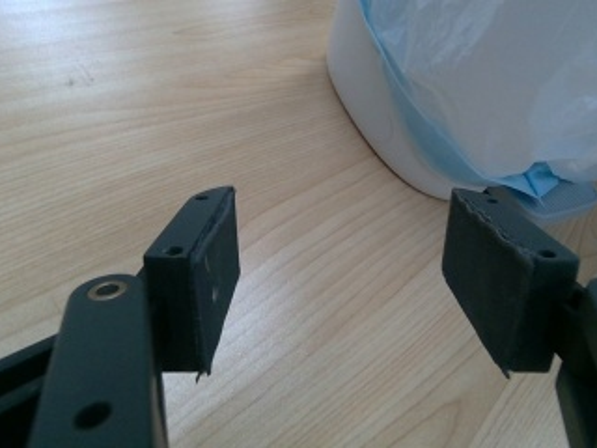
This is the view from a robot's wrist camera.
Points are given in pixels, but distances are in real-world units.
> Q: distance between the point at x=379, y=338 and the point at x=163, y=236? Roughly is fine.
Roughly 134 millimeters.
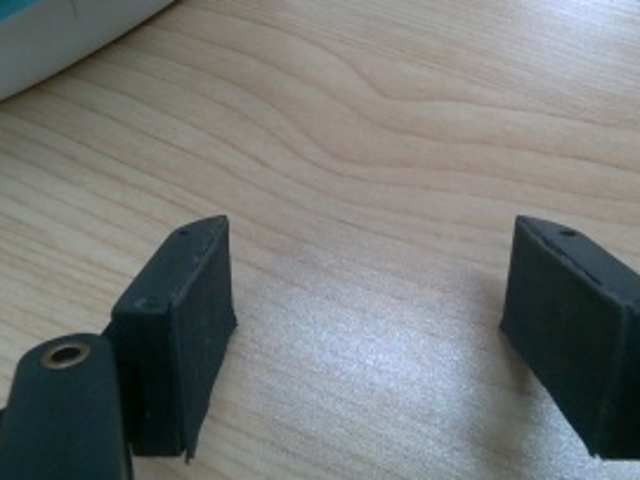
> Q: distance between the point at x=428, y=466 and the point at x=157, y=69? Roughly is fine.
Roughly 124 millimeters.
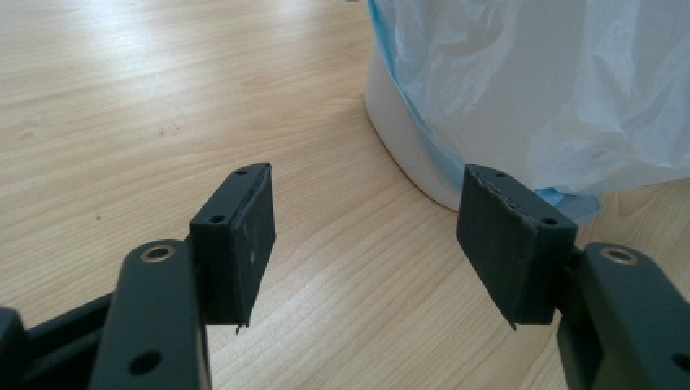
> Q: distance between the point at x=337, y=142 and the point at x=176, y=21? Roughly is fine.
Roughly 223 millimeters.
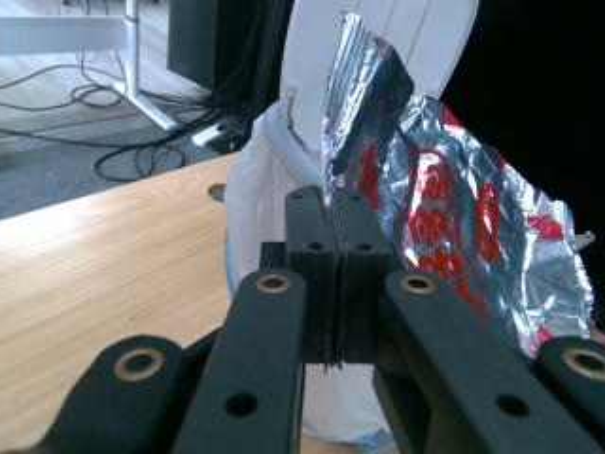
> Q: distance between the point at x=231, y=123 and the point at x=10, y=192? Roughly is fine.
Roughly 996 millimeters.
